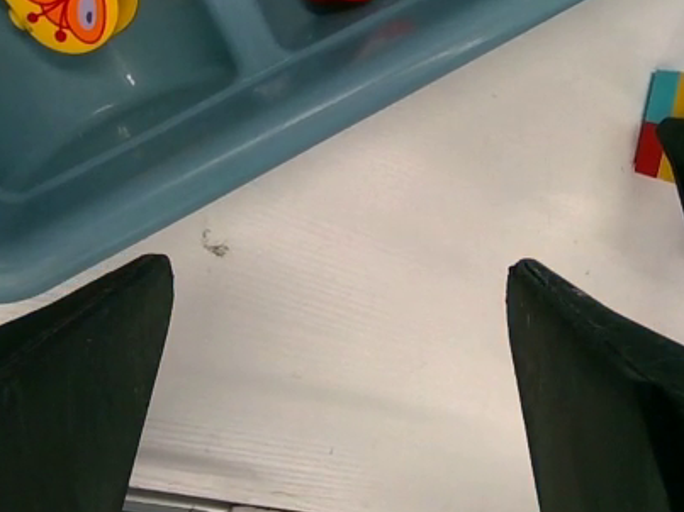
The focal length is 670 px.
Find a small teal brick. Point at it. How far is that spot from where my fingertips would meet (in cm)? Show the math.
Where the fingertips would meet: at (333, 270), depth ≈ 14.9 cm
Small teal brick: at (664, 82), depth ≈ 38.8 cm
Forward = object depth - fingertip depth = 38.8 - 14.9 = 23.9 cm
Right of the fingertips ≈ 18.5 cm
Down from the fingertips ≈ -8.3 cm
Total distance = sqrt(forward^2 + right^2 + down^2) = sqrt(23.9^2 + 18.5^2 + (-8.3)^2) = 31.3 cm
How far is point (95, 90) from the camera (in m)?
0.29
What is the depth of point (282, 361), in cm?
36.1
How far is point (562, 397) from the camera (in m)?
0.10
